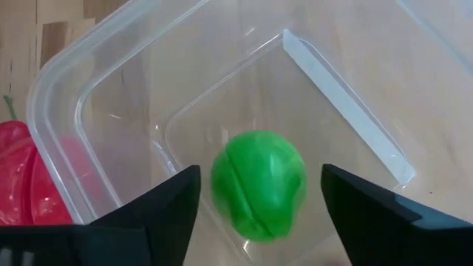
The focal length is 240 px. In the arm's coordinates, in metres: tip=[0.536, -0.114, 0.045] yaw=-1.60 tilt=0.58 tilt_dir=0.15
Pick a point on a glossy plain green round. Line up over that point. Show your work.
Glossy plain green round: at (259, 182)
Going straight down, the gripper lands at: (263, 174)
Offset right in the image ≈ -0.002 m
Offset up in the image ≈ -0.003 m
Image right, in the arm's axes = (cos(yaw), sin(yaw)) = (cos(-1.60), sin(-1.60)) = (-0.029, -1.000)
Image up, in the arm's axes = (-sin(yaw), cos(yaw)) = (1.000, -0.029)
Move = offset right × image right + offset up × image up = -0.002 × (-0.029, -1.000) + (-0.003) × (1.000, -0.029) = (-0.003, 0.002) m
New position = tip + move = (0.536, -0.114) + (-0.003, 0.002) = (0.533, -0.112) m
Length of the move = √((-0.003)² + 0.002²) = 0.004 m
Lined up to begin with (within 0.02 m)? 0.004 < 0.02, so yes
